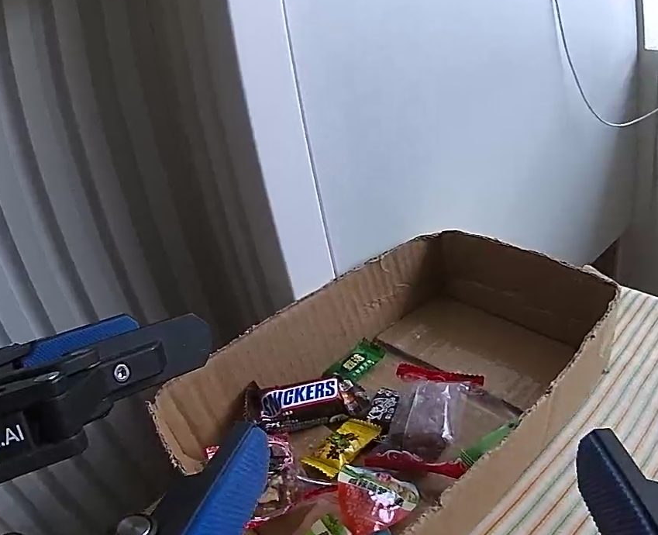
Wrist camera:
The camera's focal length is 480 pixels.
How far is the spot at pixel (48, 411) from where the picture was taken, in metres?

0.098 metres.

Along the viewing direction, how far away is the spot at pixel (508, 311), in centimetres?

It's about 34.2 centimetres away.

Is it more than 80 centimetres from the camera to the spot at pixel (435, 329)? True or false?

False.

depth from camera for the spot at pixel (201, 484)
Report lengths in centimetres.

Its depth is about 8.9 centimetres.

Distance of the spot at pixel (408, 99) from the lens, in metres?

That's 0.341 metres.

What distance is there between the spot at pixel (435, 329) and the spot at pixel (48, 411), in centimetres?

The distance is about 29.5 centimetres.

